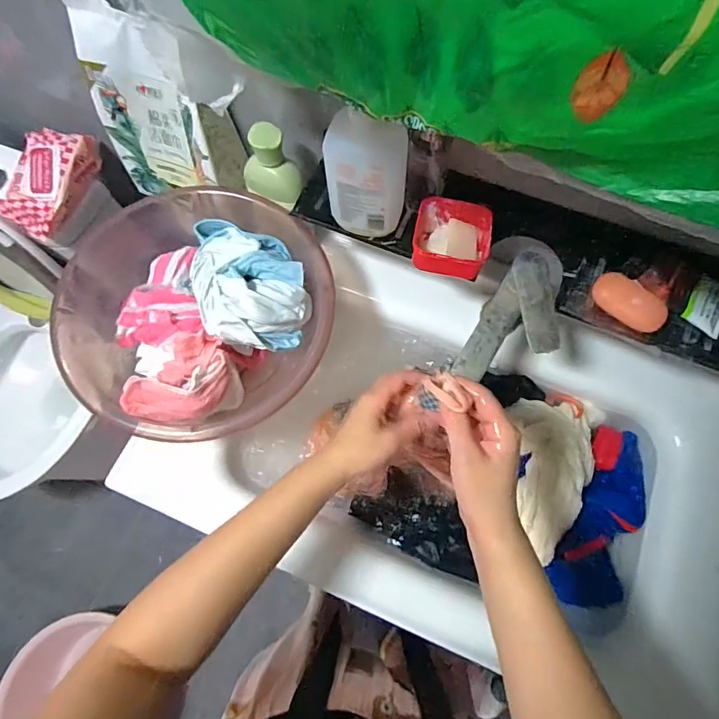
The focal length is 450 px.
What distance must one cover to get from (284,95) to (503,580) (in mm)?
644

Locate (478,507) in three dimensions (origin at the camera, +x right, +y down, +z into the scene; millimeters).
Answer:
(95, 117, 361)

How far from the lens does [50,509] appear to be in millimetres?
1441

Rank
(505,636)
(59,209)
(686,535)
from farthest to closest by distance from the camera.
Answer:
(59,209) > (686,535) > (505,636)

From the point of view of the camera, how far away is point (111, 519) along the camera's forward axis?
4.885ft

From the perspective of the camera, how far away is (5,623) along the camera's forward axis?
139.8cm

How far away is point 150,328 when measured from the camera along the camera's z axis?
58.0 centimetres

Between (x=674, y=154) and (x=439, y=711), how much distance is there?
51.9 centimetres

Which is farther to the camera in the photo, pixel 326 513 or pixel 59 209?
pixel 59 209

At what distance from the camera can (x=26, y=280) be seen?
3.476 feet

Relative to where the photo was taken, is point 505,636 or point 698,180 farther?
point 505,636

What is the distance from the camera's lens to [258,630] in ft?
3.611

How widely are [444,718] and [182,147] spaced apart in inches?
29.88

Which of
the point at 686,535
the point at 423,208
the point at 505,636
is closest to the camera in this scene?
the point at 505,636

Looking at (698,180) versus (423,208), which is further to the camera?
(423,208)

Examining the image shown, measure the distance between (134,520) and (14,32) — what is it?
4.294 feet

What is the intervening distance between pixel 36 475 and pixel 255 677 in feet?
2.552

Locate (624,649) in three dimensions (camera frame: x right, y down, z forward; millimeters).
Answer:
(340, 370, 581)

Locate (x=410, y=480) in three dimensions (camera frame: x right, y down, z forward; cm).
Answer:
(7.4, 17.2, 65.2)

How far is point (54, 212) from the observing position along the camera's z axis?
778mm

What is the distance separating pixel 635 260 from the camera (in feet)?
1.670

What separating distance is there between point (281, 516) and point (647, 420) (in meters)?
0.536

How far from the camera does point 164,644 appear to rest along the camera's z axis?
346 millimetres
